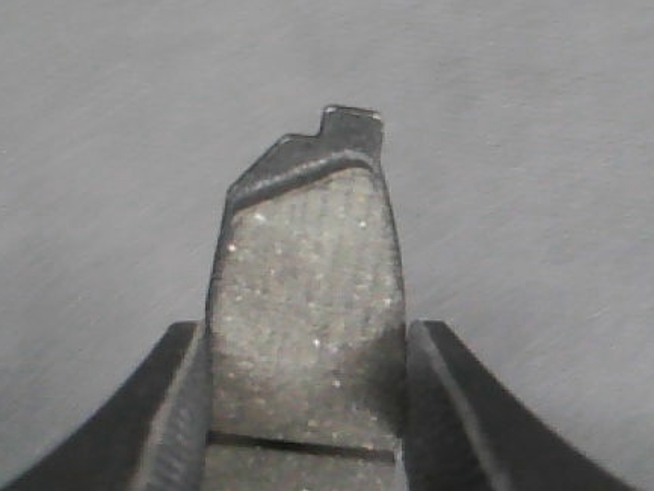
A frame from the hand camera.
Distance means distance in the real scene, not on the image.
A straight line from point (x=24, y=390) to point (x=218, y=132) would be 0.103m long.
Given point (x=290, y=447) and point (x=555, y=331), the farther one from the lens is point (x=555, y=331).
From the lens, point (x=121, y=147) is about 0.241m away.
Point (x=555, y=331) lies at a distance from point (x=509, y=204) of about 0.046m.
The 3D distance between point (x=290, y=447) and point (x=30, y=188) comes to 0.155m.
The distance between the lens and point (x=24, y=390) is 0.242m.
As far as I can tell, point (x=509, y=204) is 0.256m from the camera.
